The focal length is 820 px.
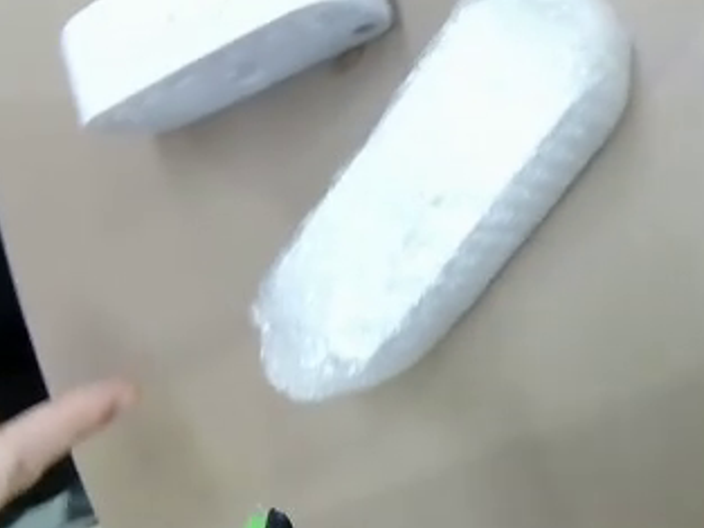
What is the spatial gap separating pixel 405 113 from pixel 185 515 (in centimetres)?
25.6

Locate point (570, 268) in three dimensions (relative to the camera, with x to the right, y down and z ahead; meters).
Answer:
(0.087, 0.002, 0.317)

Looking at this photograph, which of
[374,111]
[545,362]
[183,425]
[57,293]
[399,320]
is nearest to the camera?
[399,320]

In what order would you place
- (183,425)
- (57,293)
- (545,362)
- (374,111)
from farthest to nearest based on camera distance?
(57,293)
(183,425)
(374,111)
(545,362)

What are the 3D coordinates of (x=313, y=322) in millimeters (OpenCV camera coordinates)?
(-13, 20, 278)

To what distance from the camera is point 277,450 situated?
1.252 feet

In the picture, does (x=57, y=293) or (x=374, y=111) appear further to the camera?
(x=57, y=293)

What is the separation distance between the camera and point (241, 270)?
15.10 inches

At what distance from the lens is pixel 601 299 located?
0.312 meters

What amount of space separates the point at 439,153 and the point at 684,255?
4.46 inches

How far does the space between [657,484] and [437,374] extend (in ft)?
0.342

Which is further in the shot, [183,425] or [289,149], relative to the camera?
[183,425]

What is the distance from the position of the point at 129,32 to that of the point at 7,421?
0.406 metres

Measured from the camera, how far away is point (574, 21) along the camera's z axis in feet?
0.786

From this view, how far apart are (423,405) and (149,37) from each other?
193 millimetres

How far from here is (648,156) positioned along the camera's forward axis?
30.1cm

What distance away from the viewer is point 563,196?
0.317m

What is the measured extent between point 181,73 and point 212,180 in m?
0.082

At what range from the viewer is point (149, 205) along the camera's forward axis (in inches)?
16.00

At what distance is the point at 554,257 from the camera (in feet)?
1.050

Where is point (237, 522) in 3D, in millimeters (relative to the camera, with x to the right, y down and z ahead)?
(-61, 129, 395)

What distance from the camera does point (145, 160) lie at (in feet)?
1.333

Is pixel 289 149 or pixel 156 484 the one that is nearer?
pixel 289 149
